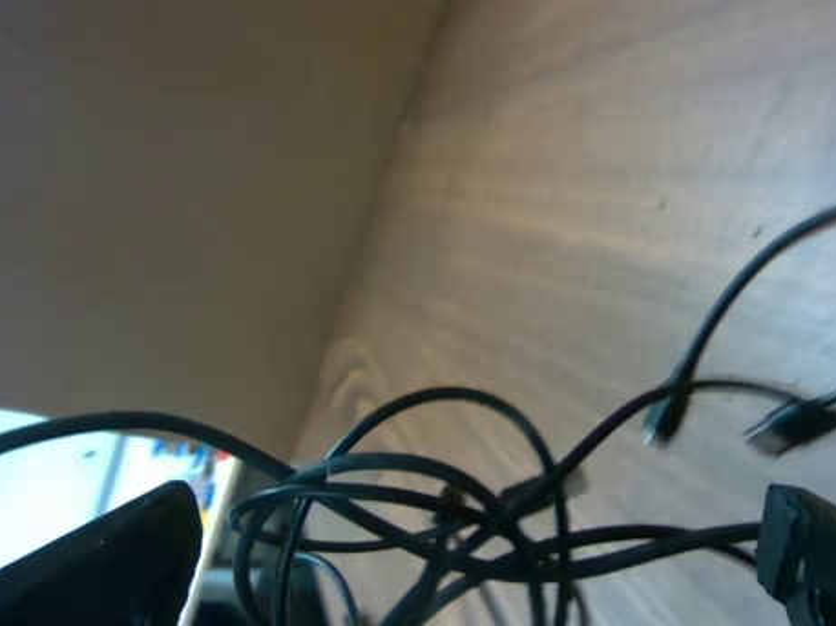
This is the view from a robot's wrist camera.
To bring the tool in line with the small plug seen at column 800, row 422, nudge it right.
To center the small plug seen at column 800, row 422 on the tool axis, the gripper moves 4.6 inches to the right and 2.6 inches down.
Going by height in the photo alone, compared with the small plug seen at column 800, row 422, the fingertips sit lower.
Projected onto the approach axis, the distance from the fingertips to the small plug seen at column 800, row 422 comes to 4.4 inches.
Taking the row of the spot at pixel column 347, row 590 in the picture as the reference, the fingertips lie above it.
